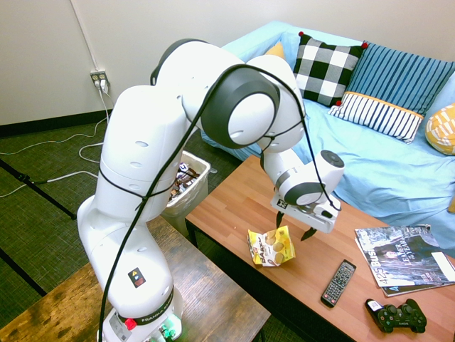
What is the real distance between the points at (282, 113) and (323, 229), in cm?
50.1
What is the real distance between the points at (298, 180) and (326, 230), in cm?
25.2
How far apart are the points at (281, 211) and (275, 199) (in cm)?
5.5
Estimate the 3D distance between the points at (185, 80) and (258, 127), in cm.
11.5
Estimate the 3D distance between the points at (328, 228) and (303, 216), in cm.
7.5
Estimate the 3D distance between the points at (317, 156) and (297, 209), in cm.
20.5
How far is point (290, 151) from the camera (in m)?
0.730
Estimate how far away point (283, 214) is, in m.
0.876
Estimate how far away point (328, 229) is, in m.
0.813
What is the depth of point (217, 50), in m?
0.377
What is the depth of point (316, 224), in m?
0.827
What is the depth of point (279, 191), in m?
0.699
